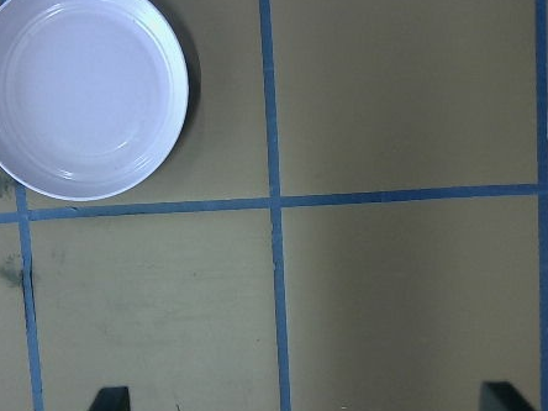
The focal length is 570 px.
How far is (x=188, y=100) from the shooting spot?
0.521 metres

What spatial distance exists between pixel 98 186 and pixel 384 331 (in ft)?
0.969

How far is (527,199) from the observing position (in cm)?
51.8

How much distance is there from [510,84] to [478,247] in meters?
0.148

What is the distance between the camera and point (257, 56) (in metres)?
0.515

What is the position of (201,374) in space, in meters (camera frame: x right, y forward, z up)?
(-0.069, 0.546, -0.161)

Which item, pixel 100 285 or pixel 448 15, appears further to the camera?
pixel 100 285

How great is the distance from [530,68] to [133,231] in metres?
0.388

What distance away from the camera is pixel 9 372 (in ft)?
1.816

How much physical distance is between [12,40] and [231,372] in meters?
0.368

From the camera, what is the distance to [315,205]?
52.6cm

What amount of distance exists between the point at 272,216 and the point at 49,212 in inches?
8.29

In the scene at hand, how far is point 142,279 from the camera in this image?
0.539 meters

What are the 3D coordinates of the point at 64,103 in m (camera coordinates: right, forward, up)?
(-0.194, 0.521, 0.095)

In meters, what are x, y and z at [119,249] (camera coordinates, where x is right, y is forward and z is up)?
(-0.146, 0.537, -0.042)

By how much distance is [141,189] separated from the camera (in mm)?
530

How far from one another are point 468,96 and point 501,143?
0.052 metres

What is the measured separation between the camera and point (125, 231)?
1.755 ft

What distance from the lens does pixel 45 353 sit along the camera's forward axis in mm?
550
